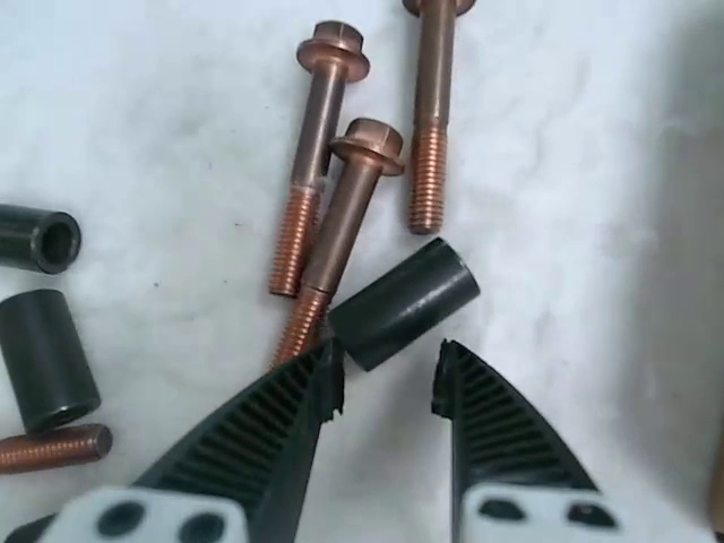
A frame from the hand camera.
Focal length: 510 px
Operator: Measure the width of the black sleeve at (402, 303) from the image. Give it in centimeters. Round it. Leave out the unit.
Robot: 2
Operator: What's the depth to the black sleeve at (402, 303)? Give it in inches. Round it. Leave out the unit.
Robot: 5
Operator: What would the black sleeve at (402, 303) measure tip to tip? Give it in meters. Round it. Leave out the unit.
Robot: 0.04
